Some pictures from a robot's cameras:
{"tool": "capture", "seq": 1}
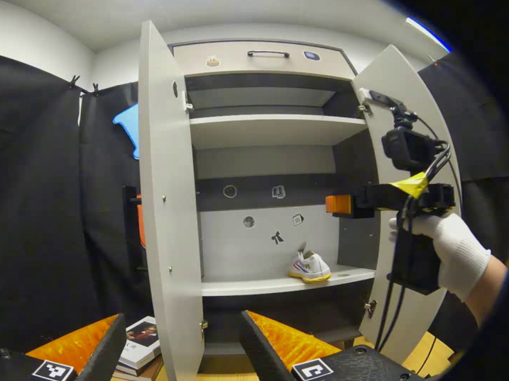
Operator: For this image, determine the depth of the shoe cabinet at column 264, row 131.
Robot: 0.602 m
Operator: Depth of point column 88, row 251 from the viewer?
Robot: 0.813 m
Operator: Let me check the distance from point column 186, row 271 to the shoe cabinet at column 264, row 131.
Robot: 0.452 m
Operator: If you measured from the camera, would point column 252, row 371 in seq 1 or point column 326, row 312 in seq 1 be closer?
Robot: point column 252, row 371 in seq 1
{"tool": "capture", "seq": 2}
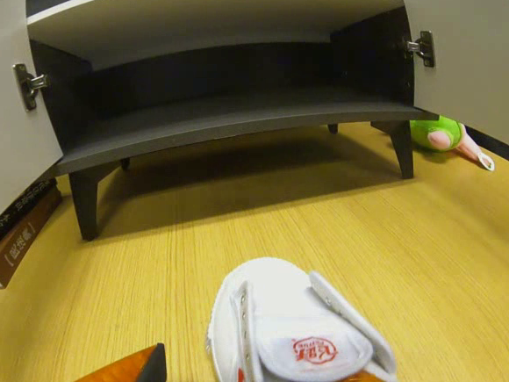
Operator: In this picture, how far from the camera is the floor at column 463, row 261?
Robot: 0.213 m
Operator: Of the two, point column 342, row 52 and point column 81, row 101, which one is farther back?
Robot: point column 342, row 52
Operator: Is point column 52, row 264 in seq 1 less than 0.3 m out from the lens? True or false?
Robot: false
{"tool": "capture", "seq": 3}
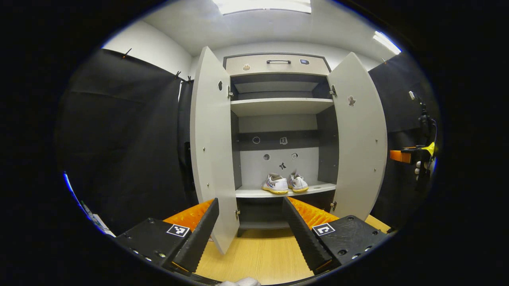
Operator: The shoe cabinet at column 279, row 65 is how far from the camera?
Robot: 0.467 m
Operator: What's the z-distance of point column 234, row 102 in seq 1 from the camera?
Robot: 0.716 m
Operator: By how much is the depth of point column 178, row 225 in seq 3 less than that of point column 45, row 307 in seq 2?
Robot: 0.134 m
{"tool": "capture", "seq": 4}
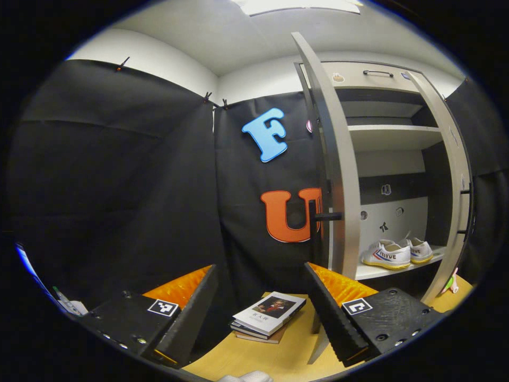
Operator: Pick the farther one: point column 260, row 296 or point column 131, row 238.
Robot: point column 260, row 296
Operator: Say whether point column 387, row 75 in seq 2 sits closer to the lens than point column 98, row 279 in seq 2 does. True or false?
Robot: false
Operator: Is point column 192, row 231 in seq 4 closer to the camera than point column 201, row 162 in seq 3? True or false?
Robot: false
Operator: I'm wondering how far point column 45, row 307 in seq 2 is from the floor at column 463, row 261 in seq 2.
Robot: 0.428 m
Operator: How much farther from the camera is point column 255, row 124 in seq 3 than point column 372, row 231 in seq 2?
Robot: 0.476 m
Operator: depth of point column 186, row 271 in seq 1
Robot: 0.320 m
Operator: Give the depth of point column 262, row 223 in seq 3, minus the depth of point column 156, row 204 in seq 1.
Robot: 0.278 m
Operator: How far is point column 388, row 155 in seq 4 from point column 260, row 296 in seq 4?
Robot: 1.170 m
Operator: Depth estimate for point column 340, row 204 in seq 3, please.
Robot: 0.377 m
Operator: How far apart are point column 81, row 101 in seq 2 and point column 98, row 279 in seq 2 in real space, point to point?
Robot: 0.293 m
